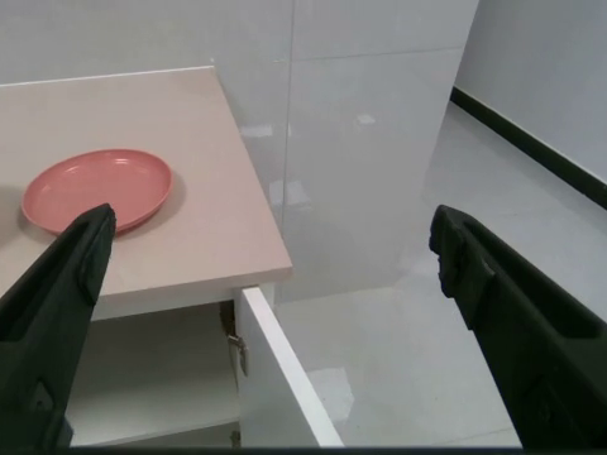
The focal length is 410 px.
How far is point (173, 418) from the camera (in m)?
0.65
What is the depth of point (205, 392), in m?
0.67
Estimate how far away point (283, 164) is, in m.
1.06
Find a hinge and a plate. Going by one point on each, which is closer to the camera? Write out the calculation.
Hinge: at (237, 341), depth ~ 46.8 cm
Plate: at (120, 177), depth ~ 52.0 cm
Depths: 46.8 < 52.0
Closer: hinge
